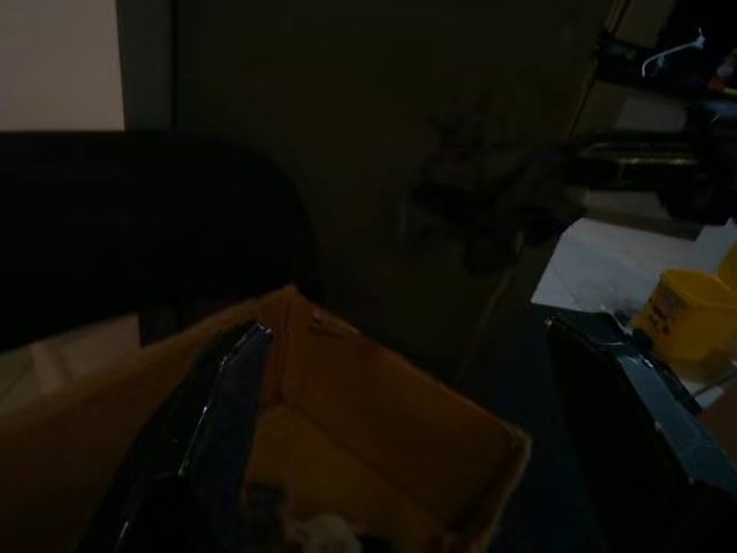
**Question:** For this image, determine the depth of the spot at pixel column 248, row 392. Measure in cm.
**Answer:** 9.3 cm

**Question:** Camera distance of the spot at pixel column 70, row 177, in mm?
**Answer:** 422 mm

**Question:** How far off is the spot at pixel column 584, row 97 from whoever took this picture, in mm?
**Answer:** 569 mm

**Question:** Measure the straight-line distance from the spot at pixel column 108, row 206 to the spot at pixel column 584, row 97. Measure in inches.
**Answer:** 21.3 in

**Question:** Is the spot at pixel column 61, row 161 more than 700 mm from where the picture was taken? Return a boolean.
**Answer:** false

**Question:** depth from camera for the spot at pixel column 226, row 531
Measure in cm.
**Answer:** 7.5 cm

